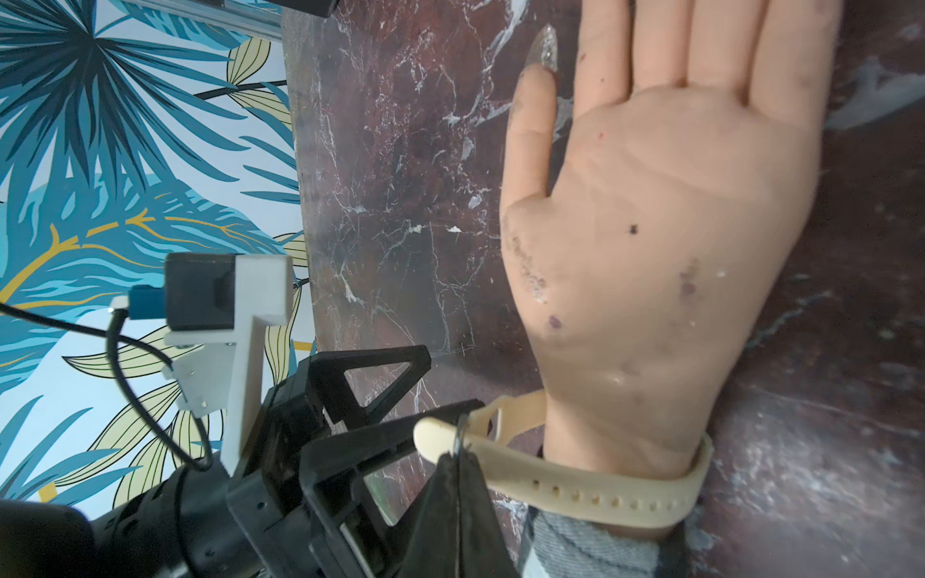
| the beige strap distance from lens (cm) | 9.5 |
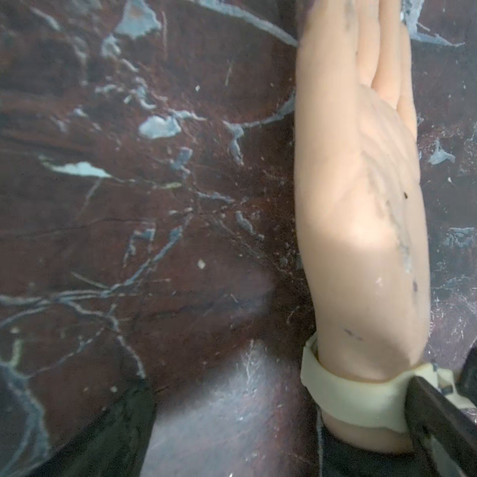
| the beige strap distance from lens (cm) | 9.3 |
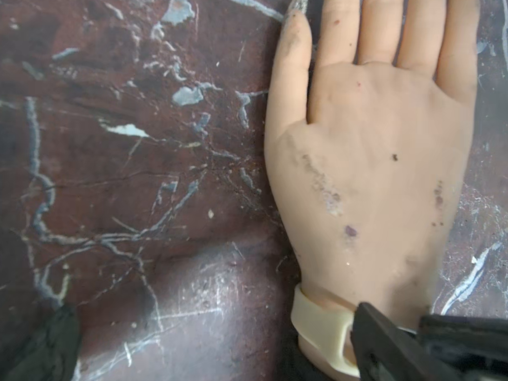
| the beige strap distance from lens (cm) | 11.5 |
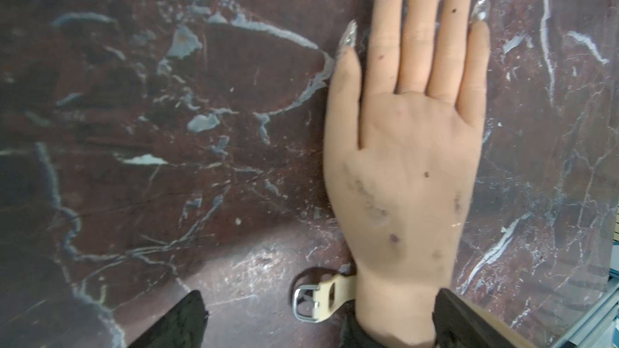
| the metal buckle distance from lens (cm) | 14.1 |
